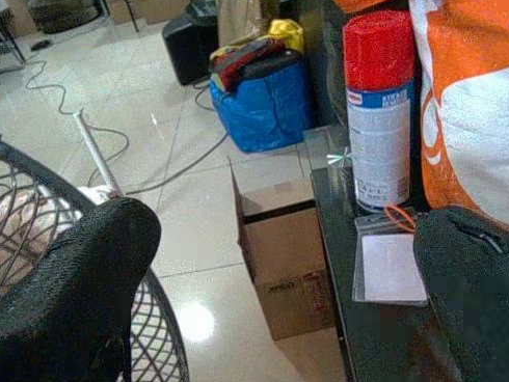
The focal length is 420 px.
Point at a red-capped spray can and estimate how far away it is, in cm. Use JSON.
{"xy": [379, 48], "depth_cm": 33.5}
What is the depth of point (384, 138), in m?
0.38
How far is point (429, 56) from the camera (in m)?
0.30
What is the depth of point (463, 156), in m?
0.30
